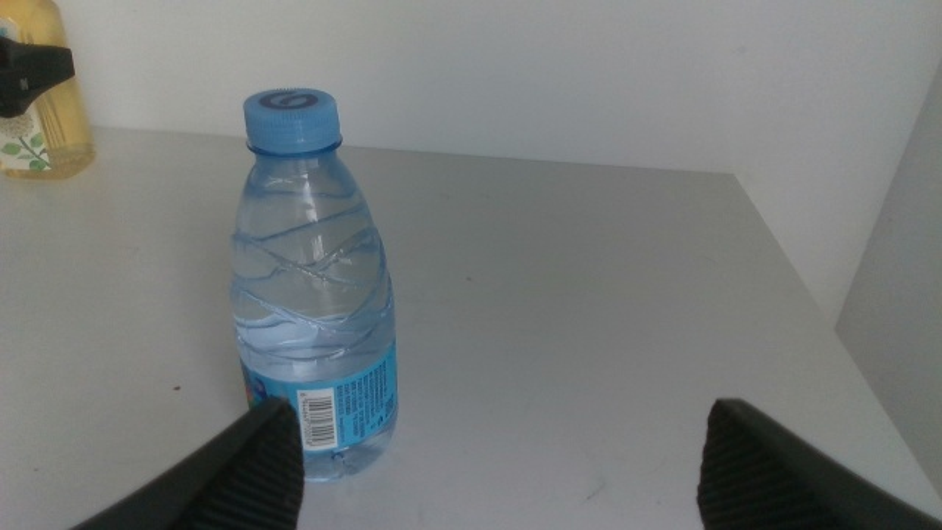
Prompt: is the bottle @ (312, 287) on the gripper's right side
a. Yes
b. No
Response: b. No

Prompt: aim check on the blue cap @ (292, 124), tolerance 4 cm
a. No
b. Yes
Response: a. No

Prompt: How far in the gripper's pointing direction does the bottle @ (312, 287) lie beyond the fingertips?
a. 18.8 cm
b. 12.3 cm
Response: b. 12.3 cm

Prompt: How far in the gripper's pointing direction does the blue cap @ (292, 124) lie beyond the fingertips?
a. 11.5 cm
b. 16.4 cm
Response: a. 11.5 cm

